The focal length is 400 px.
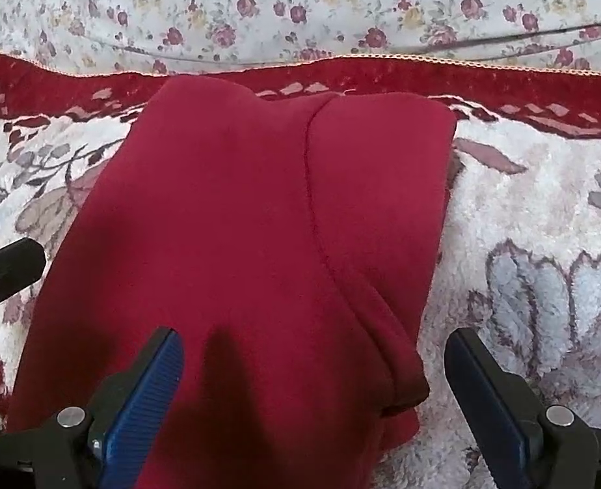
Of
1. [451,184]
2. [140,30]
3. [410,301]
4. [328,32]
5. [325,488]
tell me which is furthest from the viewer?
[140,30]

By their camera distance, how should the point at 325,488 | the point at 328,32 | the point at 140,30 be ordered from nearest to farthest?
1. the point at 325,488
2. the point at 328,32
3. the point at 140,30

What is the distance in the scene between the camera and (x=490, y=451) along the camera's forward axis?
0.076 m

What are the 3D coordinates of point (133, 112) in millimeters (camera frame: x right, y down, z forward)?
(-182, -142, 393)

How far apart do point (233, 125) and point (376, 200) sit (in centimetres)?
9.1

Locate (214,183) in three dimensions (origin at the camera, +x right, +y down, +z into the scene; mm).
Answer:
(-39, -27, 176)

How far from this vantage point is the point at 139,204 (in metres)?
0.179

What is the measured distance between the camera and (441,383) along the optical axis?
0.550ft

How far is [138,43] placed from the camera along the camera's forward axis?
0.470m

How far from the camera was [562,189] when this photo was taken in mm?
232

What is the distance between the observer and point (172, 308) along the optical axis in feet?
0.483

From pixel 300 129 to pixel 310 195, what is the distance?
4.4 centimetres

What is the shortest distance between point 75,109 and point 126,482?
1.563ft

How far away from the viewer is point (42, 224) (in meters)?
0.282

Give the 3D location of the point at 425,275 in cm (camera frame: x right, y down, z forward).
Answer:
(4.4, 1.1, 13.8)

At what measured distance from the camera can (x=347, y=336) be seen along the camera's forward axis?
12.2 centimetres

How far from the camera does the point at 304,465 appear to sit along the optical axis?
0.357ft

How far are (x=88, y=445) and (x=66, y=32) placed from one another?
0.650 m

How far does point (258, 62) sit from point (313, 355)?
0.416 meters

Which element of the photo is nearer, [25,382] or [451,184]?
[25,382]

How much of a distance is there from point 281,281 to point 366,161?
0.063m

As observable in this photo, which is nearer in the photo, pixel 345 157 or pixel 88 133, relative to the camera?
pixel 345 157
